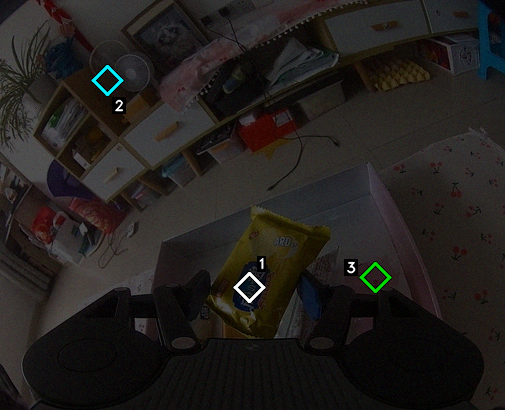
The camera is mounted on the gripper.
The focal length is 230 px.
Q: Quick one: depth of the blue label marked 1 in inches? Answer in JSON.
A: {"answer_in": 4.9}
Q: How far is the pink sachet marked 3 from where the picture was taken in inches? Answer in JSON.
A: {"answer_in": 5.9}
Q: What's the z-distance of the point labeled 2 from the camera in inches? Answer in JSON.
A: {"answer_in": 29.2}
